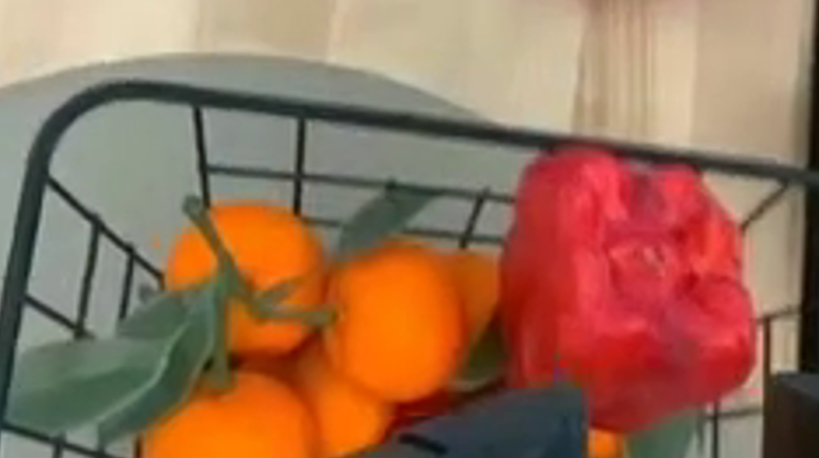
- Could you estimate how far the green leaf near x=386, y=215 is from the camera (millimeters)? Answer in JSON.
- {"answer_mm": 310}
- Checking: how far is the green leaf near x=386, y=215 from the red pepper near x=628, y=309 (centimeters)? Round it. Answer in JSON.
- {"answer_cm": 8}
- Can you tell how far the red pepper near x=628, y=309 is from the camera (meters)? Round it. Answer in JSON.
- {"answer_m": 0.27}
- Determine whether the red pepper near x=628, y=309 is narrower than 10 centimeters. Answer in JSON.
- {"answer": true}
